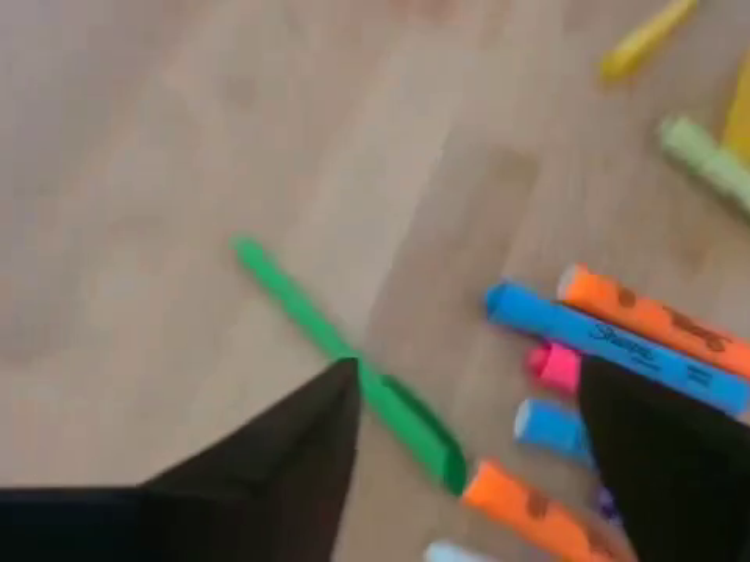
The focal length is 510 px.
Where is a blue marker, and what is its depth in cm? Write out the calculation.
Position in the image: (517, 309)
Opposite edges: (486, 295), (749, 397)
Apparent size = sqrt((749 - 486)**2 + (397 - 295)**2) = 282 px
Actual size ~ 12.3 cm
Distance from the camera = focal length * actual size / apparent size = 510 * 12.3 / 282 = 22.2 cm
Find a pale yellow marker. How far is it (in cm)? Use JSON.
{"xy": [642, 39], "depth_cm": 28.1}
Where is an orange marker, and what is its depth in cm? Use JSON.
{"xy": [591, 294], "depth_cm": 22.0}
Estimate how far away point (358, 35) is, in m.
0.261
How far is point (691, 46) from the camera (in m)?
0.292
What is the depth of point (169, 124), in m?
0.234
